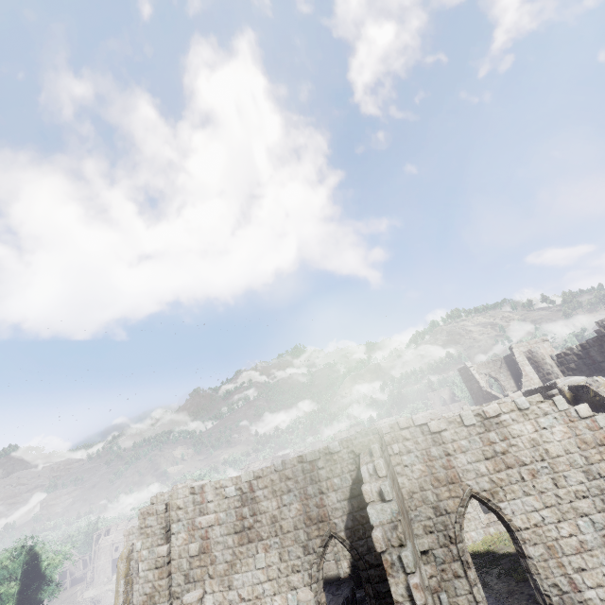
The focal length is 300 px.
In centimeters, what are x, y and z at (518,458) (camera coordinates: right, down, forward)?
(753, 545, 1054)

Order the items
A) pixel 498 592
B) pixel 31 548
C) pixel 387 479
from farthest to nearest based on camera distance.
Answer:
pixel 31 548, pixel 498 592, pixel 387 479

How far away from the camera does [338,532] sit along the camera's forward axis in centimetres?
1116

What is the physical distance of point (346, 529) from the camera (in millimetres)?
11141

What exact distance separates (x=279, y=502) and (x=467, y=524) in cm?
1286

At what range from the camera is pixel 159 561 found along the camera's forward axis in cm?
1204

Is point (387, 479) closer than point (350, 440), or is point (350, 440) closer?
point (387, 479)

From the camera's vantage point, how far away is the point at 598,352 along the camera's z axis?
59.4 ft

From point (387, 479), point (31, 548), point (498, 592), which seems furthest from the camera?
point (31, 548)

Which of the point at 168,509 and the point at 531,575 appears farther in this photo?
the point at 168,509

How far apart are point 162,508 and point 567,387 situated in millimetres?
19293

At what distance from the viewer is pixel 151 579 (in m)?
11.9

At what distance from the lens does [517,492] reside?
10227 millimetres

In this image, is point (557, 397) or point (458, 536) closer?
point (458, 536)

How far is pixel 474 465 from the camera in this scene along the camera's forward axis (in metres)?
10.8

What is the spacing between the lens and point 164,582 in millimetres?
11727

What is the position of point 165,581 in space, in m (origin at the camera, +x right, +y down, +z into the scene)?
(-5.30, 10.83, 11.73)

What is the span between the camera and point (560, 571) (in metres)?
9.30

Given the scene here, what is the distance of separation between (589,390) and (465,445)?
6969 millimetres

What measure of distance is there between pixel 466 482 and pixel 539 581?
304 cm

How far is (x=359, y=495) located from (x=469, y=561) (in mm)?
3828

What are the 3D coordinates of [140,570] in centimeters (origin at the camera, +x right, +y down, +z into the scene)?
(-649, 1074, 1212)

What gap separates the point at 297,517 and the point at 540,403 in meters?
10.1
